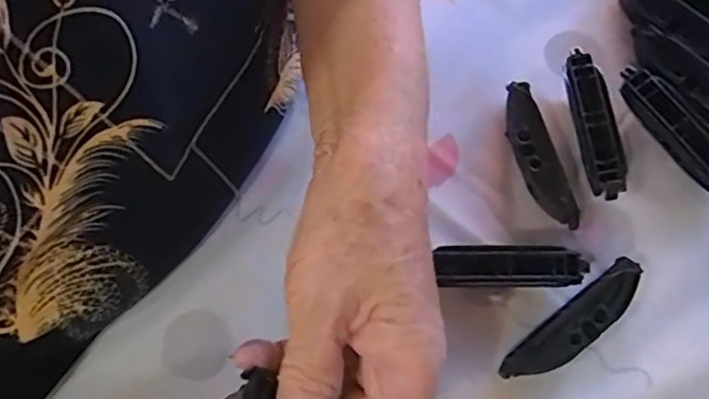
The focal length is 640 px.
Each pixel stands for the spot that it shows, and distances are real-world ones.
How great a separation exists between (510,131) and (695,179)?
3.86 inches

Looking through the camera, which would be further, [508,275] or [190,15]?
[508,275]

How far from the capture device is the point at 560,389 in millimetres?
296

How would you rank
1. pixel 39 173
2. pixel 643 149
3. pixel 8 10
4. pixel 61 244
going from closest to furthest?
pixel 8 10 < pixel 39 173 < pixel 61 244 < pixel 643 149

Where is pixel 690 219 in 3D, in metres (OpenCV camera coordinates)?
(0.170, 0.010, 0.315)

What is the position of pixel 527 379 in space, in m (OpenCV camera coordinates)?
(0.081, 0.083, 0.296)

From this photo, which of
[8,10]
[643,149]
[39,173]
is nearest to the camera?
[8,10]

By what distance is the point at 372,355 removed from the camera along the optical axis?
0.752ft

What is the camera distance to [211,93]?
0.281 meters

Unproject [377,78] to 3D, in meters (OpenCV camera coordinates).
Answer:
(0.009, -0.046, 0.246)

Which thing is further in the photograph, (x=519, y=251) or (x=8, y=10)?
(x=519, y=251)

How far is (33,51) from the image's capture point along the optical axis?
225 millimetres

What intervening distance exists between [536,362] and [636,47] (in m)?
0.179

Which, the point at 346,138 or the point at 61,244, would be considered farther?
the point at 61,244

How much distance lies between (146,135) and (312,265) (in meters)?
0.095

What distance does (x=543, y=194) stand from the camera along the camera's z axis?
317 mm

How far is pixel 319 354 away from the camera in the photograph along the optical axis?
225 mm

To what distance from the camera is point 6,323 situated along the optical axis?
0.991 ft

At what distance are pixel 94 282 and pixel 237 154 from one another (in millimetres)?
95

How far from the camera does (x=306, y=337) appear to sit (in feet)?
0.741

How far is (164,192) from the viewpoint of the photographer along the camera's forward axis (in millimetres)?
354

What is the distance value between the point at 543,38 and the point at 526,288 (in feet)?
0.467

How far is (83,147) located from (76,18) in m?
0.055
